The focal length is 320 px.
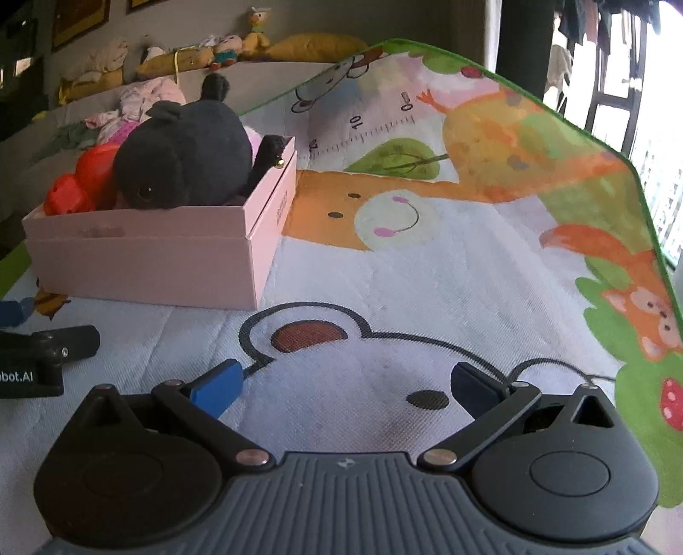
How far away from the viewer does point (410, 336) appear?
0.604ft

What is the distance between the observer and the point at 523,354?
0.178 metres

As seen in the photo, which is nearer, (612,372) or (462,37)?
(612,372)

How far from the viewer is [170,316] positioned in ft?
0.580

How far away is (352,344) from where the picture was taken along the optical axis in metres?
0.175

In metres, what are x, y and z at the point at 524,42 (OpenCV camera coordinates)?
(0.605, -0.841, 0.709)

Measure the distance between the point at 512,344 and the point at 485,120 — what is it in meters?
0.440

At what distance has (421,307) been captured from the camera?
0.205 m

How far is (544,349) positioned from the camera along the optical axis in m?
0.182

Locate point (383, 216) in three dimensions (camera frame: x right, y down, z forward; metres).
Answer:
(0.036, -0.074, 0.312)

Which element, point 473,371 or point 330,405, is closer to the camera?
point 473,371

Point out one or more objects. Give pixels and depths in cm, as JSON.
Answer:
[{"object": "play mat", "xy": [448, 265], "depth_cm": 25.0}, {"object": "pink cardboard box", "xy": [141, 265], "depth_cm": 16.3}, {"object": "black plush toy", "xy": [188, 158], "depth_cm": 13.4}]

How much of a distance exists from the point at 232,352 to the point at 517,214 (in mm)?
374

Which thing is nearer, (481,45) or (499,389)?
(499,389)

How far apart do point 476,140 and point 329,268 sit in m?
0.392

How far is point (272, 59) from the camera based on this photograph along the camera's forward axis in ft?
3.236

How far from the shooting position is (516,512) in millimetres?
38

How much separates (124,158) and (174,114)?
0.112ft
